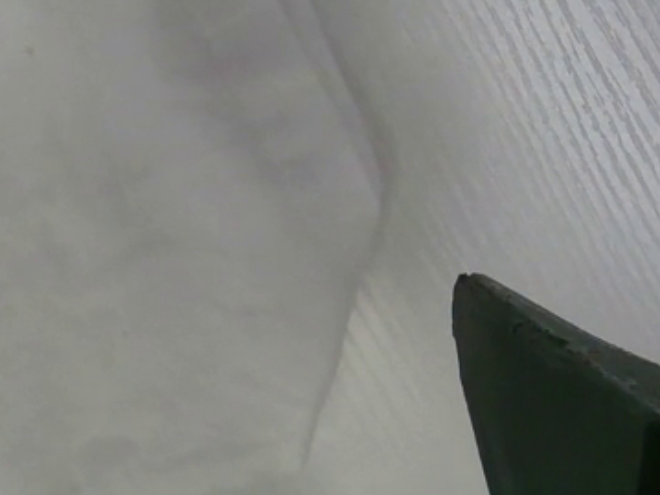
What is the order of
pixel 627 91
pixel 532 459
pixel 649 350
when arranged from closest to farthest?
pixel 532 459, pixel 627 91, pixel 649 350

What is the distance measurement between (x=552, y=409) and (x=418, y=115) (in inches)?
4.14

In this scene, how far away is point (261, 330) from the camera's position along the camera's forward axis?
221 millimetres

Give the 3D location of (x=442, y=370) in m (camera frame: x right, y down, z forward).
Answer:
(0.029, 0.033, 0.222)

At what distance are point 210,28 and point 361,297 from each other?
0.081 m

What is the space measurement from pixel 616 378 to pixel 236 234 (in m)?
0.129

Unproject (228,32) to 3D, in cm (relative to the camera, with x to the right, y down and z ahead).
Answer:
(-2.6, -5.4, 19.6)

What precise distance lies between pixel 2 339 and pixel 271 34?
11.9cm

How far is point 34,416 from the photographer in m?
0.234

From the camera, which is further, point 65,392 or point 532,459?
point 65,392

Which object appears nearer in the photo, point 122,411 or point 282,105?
point 282,105

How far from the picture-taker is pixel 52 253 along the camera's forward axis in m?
0.217

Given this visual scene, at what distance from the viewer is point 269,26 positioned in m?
0.195

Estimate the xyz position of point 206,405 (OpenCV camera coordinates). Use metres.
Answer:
(-0.036, 0.045, 0.229)

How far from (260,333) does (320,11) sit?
3.46 inches

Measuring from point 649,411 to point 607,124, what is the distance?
0.404 ft

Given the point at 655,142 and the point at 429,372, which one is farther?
the point at 429,372

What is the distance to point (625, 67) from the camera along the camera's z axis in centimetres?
19.5

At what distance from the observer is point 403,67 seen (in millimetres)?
197

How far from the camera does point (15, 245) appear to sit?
217 mm

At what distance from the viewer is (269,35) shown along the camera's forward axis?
0.643ft

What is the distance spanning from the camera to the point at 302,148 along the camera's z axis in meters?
0.204

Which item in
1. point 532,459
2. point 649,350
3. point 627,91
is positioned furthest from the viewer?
point 649,350
